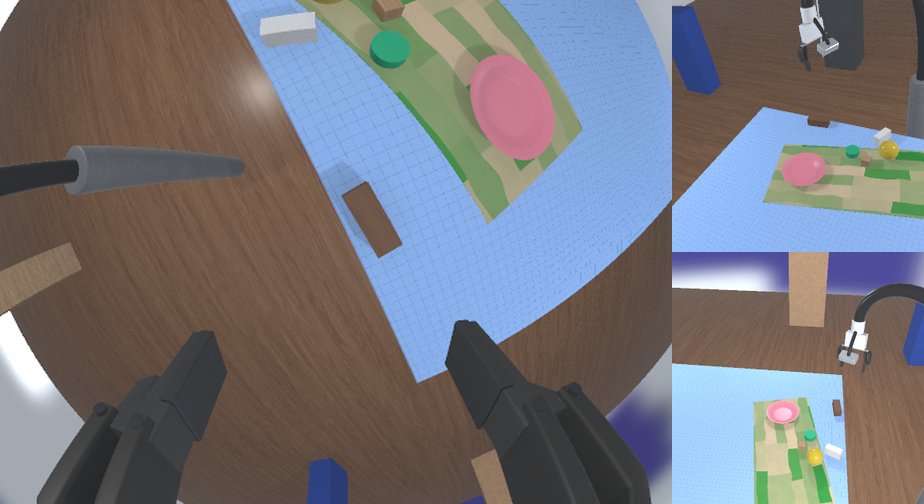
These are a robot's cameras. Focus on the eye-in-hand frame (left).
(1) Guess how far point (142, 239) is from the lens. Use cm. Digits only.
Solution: 119.5
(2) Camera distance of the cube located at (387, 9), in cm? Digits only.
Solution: 22.6
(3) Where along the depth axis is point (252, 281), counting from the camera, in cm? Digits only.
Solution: 125.4
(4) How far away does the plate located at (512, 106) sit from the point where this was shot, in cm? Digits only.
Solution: 27.8
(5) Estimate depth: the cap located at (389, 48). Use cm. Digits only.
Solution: 25.0
